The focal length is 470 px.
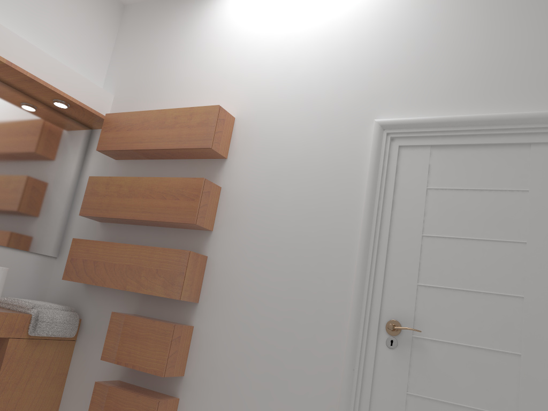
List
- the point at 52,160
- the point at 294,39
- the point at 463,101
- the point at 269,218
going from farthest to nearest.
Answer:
1. the point at 52,160
2. the point at 294,39
3. the point at 269,218
4. the point at 463,101

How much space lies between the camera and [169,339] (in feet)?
7.43

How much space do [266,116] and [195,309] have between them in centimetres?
109

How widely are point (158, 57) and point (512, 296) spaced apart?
2500mm

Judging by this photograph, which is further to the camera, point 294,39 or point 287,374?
point 294,39

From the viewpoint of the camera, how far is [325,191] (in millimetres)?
2285

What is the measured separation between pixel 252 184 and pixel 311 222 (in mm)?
409

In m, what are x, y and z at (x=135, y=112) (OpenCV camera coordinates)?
(-0.82, -0.55, 2.82)

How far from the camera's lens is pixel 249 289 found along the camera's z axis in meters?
2.33

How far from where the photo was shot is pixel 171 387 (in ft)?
7.80

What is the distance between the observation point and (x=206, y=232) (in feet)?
8.35

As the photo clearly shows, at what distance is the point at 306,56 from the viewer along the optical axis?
2562 millimetres

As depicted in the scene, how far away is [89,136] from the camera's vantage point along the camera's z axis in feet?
10.5

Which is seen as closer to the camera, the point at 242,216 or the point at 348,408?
the point at 348,408

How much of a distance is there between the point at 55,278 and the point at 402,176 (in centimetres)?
221

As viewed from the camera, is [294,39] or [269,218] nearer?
[269,218]

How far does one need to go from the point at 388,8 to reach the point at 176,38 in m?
1.40

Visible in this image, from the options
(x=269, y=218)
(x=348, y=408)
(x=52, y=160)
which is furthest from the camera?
(x=52, y=160)

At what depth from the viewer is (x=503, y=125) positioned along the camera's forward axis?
1.95 meters

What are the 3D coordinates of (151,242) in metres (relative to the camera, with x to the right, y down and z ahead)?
(-0.70, 0.21, 2.70)

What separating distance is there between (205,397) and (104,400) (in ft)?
1.68

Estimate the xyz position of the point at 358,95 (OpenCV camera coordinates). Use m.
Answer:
(0.42, -0.54, 2.35)

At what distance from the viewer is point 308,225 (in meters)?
2.28
